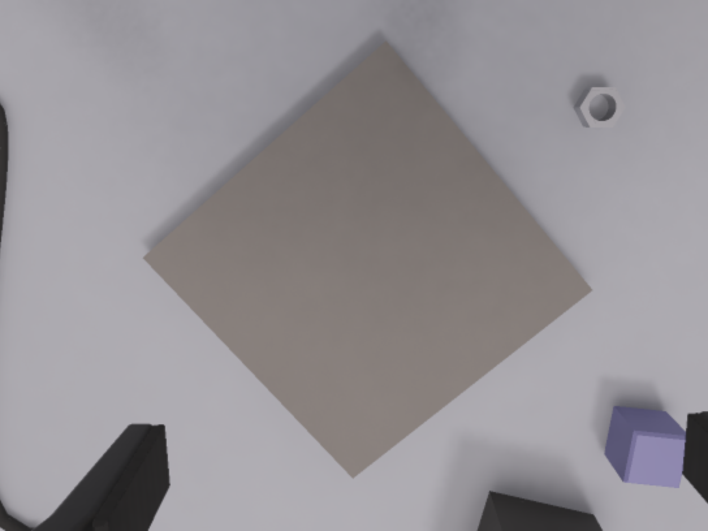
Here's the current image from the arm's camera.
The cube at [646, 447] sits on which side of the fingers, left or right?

right

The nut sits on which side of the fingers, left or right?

right

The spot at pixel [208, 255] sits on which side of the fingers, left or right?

left

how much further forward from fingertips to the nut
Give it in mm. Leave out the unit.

111

